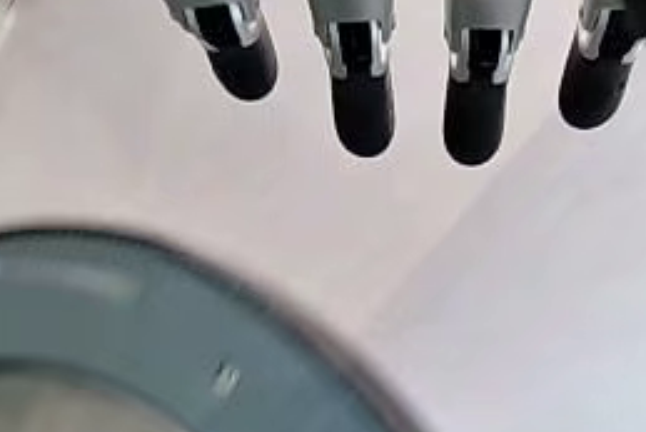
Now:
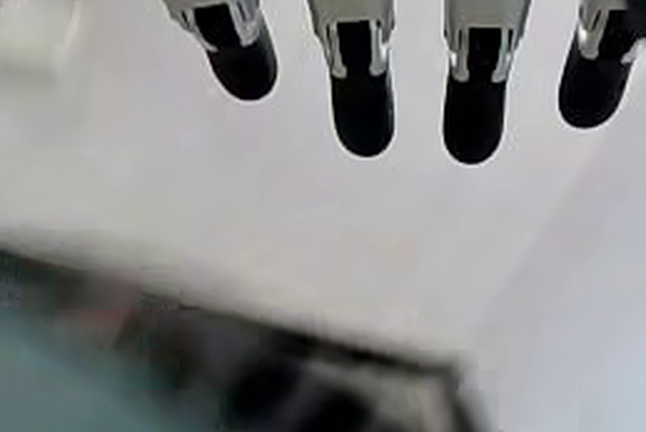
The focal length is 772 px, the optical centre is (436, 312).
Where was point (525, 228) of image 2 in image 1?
[385, 270]
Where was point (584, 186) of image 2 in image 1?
[440, 241]
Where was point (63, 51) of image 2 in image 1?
out of view
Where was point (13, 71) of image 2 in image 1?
out of view
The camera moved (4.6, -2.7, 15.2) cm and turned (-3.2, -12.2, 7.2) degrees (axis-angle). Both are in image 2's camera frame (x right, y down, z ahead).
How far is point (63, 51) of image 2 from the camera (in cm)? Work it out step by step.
In image 1: out of view, so can't triangulate
Depth ≈ 86.2 cm
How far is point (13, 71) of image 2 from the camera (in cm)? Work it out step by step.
In image 1: out of view, so can't triangulate
Depth ≈ 86.3 cm
